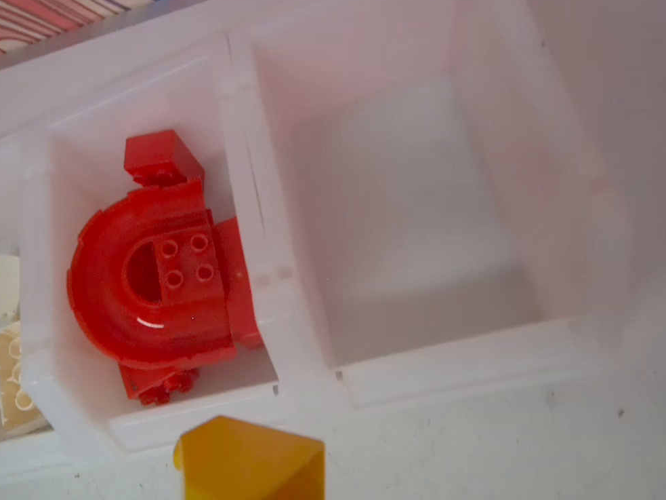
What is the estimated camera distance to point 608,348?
20.5 centimetres

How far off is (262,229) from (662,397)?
186 millimetres

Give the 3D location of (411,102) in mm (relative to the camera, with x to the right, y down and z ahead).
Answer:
(41, -79, 288)

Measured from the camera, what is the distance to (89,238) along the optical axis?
22.3 cm

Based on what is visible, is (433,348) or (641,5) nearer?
(433,348)

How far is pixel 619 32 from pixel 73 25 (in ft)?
1.33

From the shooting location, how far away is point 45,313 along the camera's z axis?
0.20 m

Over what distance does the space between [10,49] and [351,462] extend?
0.46 meters

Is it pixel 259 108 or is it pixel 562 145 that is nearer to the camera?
pixel 562 145

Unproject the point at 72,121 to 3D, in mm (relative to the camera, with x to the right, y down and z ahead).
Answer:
(-145, -68, 232)

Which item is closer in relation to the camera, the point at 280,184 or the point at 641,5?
the point at 280,184

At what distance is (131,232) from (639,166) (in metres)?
0.26

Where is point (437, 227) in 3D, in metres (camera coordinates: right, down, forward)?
(0.051, -0.010, 0.263)

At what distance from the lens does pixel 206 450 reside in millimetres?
92

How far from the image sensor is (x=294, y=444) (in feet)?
0.33

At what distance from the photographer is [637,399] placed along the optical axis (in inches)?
9.13

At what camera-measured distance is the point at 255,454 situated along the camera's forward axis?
0.303 feet

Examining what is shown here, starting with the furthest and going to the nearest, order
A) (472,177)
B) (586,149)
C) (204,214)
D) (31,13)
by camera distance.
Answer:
(31,13), (472,177), (204,214), (586,149)

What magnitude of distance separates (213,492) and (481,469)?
0.606ft

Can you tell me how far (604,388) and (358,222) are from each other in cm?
13.4

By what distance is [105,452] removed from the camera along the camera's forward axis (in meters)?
0.21

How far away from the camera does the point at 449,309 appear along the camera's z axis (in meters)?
0.25

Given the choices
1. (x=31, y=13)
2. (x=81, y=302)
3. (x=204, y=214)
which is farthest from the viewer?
(x=31, y=13)
